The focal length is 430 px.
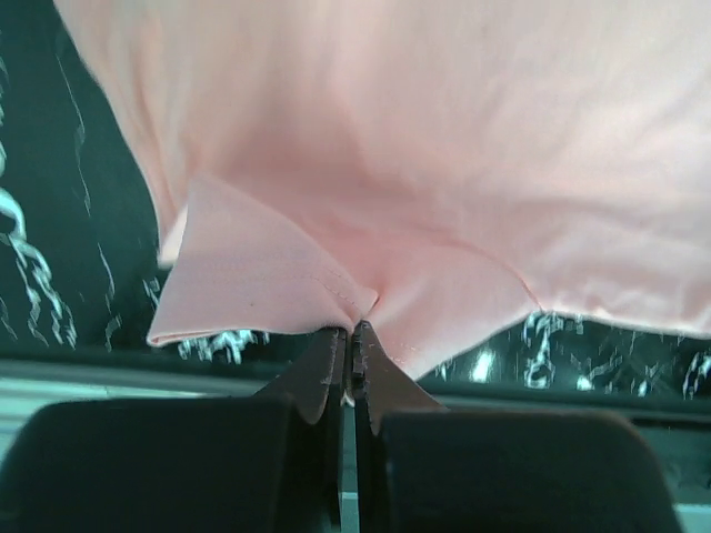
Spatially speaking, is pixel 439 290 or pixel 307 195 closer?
pixel 307 195

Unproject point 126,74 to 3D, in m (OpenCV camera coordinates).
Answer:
(-0.125, -0.106, 0.233)

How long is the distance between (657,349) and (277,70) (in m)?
0.377

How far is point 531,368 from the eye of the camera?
14.67 inches

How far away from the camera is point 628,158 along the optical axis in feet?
0.908

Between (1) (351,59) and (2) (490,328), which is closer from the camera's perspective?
(1) (351,59)

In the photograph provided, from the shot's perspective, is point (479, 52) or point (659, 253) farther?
point (659, 253)

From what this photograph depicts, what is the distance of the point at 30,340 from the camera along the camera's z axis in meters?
0.322

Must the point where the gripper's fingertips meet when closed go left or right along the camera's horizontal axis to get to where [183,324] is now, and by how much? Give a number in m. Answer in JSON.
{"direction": "left", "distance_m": 0.058}

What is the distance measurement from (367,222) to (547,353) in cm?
20.2

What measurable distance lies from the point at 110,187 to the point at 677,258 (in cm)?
39.9

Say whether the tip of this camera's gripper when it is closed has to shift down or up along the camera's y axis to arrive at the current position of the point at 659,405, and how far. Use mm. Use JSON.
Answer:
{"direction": "down", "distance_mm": 110}

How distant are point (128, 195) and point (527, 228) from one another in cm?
26.3

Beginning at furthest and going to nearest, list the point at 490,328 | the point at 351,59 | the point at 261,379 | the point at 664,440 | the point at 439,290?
the point at 490,328
the point at 439,290
the point at 351,59
the point at 261,379
the point at 664,440

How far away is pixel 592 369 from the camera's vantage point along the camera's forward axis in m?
0.379

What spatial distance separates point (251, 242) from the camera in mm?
156

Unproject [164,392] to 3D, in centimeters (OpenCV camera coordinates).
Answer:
(-15.9, 10.1, 35.6)

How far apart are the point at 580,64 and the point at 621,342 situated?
235 mm

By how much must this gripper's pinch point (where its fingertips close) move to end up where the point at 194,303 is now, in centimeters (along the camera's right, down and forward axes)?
(-5.5, -0.8, 0.2)

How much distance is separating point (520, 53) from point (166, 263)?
10.15 inches

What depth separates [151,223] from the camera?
0.282 metres

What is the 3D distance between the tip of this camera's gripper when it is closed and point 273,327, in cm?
2.8

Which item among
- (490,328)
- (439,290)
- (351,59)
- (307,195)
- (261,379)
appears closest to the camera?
(261,379)

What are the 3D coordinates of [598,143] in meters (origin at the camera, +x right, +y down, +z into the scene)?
(0.152, -0.080, 0.271)

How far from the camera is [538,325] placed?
34.8cm

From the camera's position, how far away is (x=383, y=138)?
0.833 ft

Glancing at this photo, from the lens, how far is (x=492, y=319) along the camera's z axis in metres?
0.315
